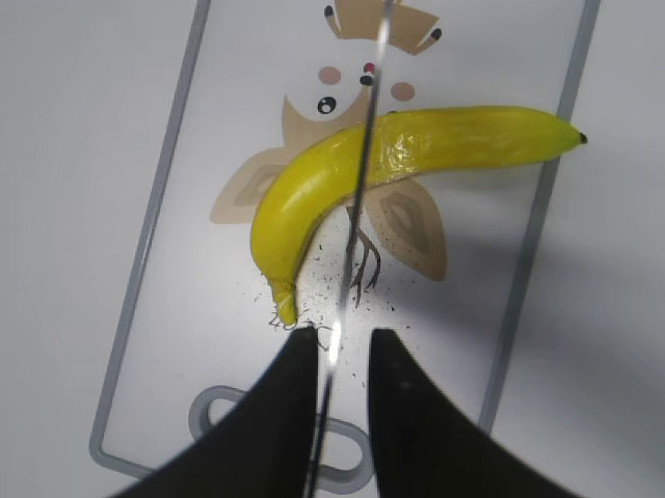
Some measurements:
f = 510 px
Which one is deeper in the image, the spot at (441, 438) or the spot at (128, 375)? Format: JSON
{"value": "spot at (128, 375)"}
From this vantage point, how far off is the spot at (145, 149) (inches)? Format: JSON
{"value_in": 12.1}
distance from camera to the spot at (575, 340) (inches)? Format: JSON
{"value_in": 11.2}
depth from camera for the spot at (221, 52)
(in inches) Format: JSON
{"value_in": 11.7}
